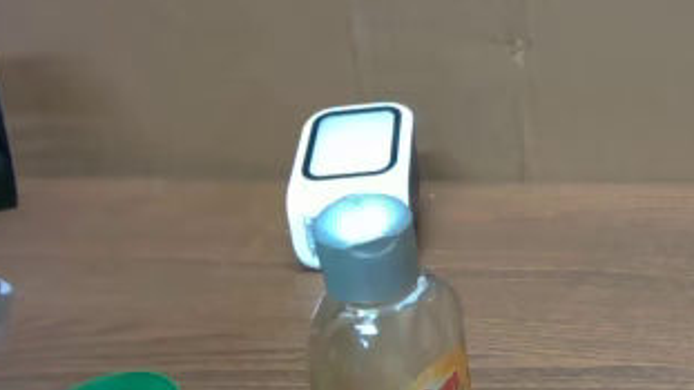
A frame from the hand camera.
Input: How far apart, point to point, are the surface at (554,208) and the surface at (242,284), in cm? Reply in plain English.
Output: As the crow flies, the surface at (554,208) to the surface at (242,284) is 25.0cm.
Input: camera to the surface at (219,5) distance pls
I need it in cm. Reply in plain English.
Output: In camera coordinates, the surface at (219,5) has a depth of 69.9cm.
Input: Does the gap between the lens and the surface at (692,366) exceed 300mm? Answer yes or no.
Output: Yes
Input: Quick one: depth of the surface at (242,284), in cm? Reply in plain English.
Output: The surface at (242,284) appears at a camera distance of 55.4cm.
